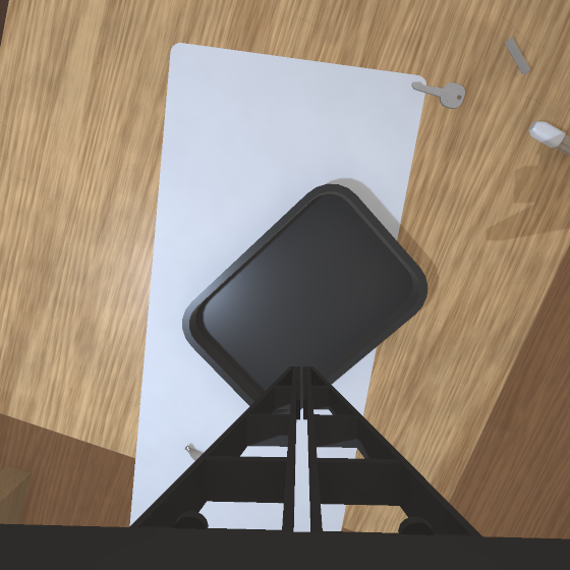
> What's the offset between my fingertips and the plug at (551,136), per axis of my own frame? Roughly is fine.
The fingertips need to go 226 millimetres right, 145 millimetres up and 215 millimetres forward.
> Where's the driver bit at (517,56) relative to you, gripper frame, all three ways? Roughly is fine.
193 millimetres right, 216 millimetres up and 220 millimetres forward in the hand's frame.
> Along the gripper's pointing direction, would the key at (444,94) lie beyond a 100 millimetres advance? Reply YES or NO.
YES
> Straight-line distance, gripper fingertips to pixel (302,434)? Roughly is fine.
Roughly 284 millimetres.
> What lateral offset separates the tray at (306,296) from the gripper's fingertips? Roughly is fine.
It comes to 6 millimetres right.
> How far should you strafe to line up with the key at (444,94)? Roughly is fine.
About 131 millimetres right.
